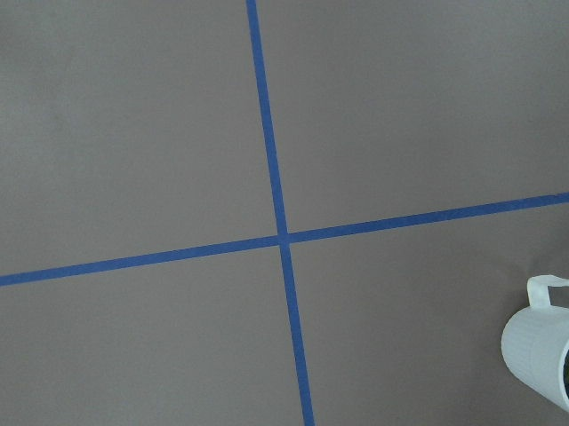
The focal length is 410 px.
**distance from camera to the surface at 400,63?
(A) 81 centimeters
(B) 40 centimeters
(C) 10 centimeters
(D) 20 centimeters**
B

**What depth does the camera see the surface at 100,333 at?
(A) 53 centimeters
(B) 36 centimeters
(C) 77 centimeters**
B

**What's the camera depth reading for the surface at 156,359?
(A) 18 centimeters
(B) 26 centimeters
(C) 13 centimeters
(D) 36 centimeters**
D

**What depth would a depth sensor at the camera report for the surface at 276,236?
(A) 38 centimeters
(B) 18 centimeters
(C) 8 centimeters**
A

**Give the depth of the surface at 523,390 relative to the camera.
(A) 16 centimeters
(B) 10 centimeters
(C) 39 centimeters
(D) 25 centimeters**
C

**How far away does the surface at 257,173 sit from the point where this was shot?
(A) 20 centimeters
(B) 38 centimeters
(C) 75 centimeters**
B

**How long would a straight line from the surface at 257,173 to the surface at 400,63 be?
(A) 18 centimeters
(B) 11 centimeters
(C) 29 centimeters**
A

